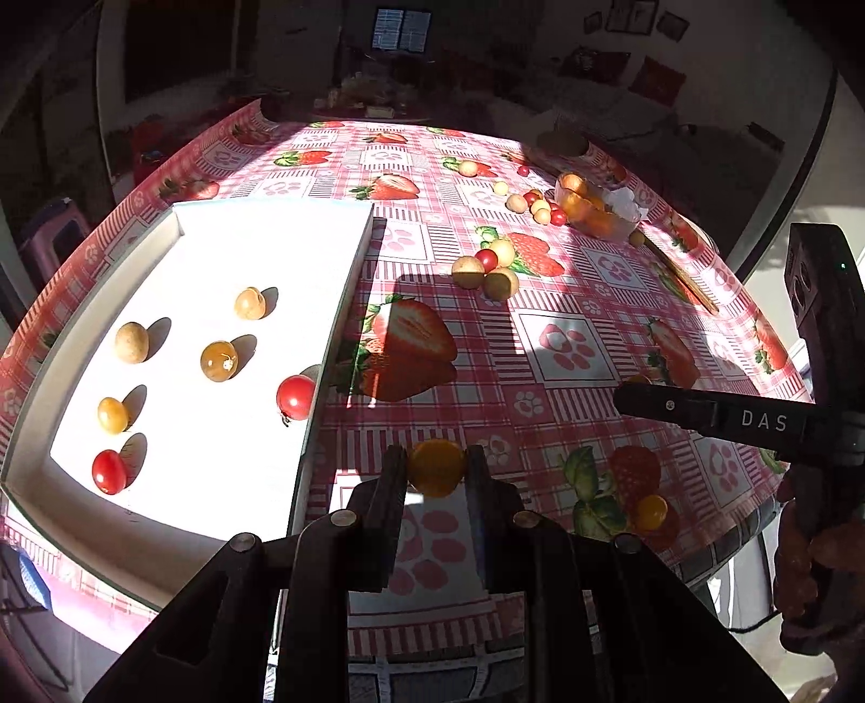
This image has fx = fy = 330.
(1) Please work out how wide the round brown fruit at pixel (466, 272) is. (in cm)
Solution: It measures about 2.4 cm.
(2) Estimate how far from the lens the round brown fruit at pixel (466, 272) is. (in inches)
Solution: Estimated at 9.2 in.
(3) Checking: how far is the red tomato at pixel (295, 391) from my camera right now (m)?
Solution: Approximately 0.147 m.
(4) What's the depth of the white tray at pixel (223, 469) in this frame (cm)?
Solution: I'd say 13.3 cm.
